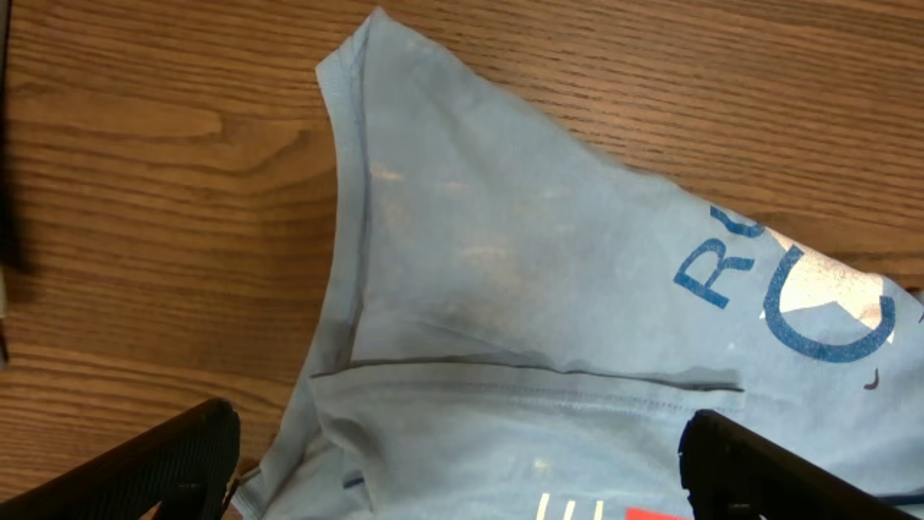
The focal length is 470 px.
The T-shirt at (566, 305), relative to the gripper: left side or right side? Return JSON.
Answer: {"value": "right"}
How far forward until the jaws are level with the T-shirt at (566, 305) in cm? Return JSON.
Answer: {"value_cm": 11.4}
